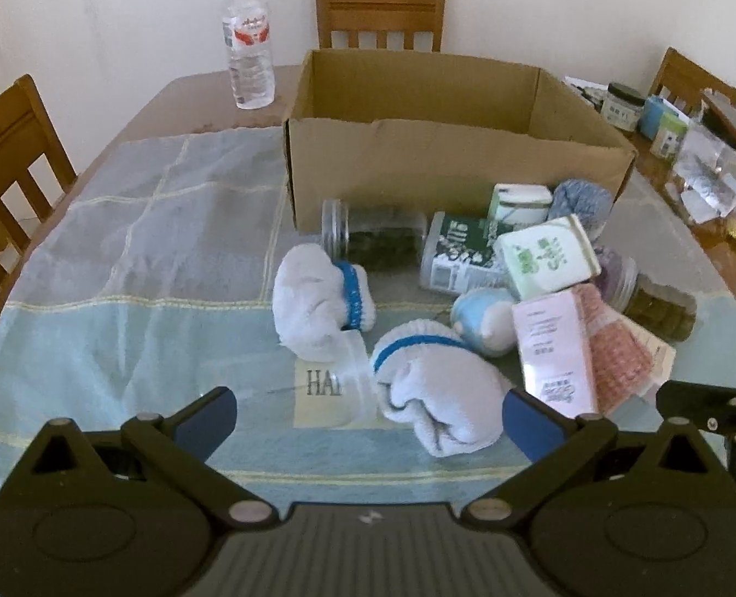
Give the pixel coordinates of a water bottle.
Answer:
(249, 58)

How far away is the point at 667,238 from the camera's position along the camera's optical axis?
0.37m

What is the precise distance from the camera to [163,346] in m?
0.26

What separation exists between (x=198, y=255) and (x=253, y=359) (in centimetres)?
11.5

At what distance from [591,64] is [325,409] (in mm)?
1485

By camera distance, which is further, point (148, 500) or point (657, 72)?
point (657, 72)

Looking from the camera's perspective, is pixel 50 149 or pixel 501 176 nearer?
pixel 501 176

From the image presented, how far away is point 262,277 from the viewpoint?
30.6cm

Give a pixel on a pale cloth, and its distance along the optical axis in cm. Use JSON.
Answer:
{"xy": [128, 267], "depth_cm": 30.6}

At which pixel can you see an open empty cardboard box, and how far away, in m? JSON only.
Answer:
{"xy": [452, 168], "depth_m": 0.287}

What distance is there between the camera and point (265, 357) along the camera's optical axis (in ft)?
0.85

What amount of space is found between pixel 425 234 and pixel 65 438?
0.851 ft

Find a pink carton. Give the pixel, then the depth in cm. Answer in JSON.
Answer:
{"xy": [556, 354], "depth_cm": 20.8}

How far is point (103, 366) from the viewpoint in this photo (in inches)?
9.55

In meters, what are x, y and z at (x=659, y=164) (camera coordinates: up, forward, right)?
(0.213, 0.502, 0.462)

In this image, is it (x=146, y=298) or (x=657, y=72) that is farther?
(x=657, y=72)

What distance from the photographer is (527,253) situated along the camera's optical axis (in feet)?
0.81

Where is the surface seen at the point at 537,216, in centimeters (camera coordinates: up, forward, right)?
(6.4, 29.7, 13.3)

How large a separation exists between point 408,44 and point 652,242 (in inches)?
39.42

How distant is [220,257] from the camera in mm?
315

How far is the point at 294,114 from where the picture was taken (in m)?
0.28
